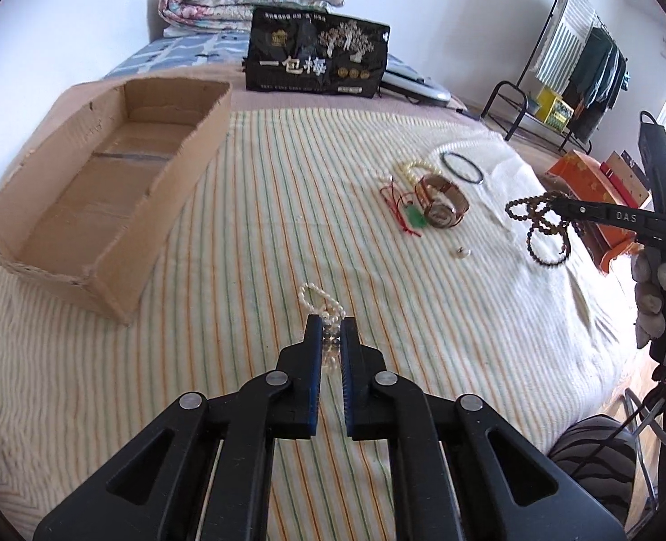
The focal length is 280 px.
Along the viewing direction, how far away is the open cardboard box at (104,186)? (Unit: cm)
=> Estimated at 19.3 cm.
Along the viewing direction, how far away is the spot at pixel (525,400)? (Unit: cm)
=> Estimated at 17.6 cm.
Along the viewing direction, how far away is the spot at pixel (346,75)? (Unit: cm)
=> Estimated at 38.7 cm.
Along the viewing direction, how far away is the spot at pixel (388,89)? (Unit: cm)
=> Estimated at 46.4 cm.
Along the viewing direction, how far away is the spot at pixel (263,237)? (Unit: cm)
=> Estimated at 21.1 cm.
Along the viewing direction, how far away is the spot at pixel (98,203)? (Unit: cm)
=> Estimated at 18.2 cm.
